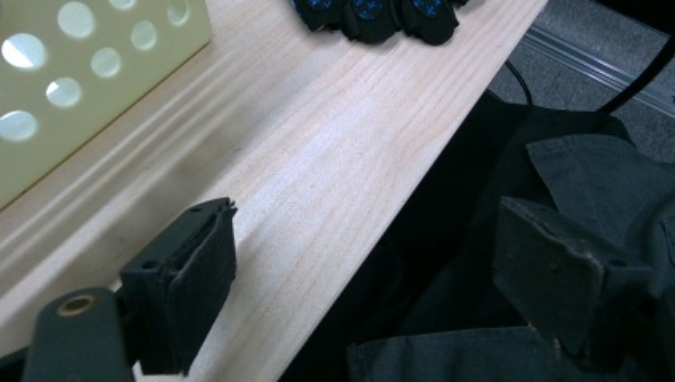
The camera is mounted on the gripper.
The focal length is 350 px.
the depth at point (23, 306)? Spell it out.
Ten centimetres.
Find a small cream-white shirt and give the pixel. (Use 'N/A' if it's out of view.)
N/A
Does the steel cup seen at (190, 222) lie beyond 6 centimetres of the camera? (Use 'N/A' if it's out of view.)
N/A
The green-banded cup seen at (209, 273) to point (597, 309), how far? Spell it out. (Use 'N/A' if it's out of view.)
N/A
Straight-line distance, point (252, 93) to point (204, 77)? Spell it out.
Two centimetres.
